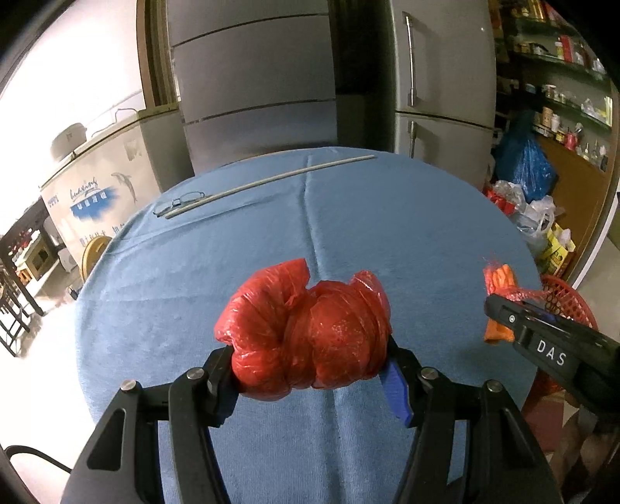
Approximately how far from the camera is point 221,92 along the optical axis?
627 millimetres

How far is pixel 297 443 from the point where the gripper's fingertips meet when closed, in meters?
0.097

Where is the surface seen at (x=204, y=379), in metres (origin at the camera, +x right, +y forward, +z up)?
(-0.036, 0.070, -0.039)

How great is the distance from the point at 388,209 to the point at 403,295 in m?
0.190

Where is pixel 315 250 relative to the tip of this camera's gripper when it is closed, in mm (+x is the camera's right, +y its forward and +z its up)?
(8, 177, 55)

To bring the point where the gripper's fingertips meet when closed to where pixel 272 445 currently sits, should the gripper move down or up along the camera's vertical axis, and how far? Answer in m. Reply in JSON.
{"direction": "down", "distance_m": 0.099}

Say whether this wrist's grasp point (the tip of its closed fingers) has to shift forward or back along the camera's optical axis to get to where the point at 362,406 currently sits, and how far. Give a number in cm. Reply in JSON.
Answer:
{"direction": "forward", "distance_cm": 2.8}

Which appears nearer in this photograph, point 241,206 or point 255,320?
point 255,320

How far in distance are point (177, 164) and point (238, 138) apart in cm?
44.1

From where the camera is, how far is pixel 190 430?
0.151 ft

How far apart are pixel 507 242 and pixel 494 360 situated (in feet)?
0.761

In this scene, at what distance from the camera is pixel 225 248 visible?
0.329m

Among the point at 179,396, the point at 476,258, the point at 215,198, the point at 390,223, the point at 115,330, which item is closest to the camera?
the point at 179,396

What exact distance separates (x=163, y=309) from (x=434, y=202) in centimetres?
46.7

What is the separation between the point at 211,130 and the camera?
72.4cm

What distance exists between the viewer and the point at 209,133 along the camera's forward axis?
0.731 metres

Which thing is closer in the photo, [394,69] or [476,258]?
[476,258]

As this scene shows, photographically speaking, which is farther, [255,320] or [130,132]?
[130,132]

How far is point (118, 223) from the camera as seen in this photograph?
3.227ft

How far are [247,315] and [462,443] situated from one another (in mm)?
188

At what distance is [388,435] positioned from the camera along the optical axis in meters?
0.137

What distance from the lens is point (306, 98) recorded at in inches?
26.46

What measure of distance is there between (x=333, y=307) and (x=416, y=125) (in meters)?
0.947

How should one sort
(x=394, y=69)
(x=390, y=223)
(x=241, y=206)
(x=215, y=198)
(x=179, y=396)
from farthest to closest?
(x=394, y=69)
(x=215, y=198)
(x=241, y=206)
(x=390, y=223)
(x=179, y=396)

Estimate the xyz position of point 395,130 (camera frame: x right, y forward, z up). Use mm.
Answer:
(337, 781, 531)

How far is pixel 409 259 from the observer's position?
27.9 centimetres

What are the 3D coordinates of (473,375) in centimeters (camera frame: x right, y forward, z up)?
(14.7, 15.9, -9.8)
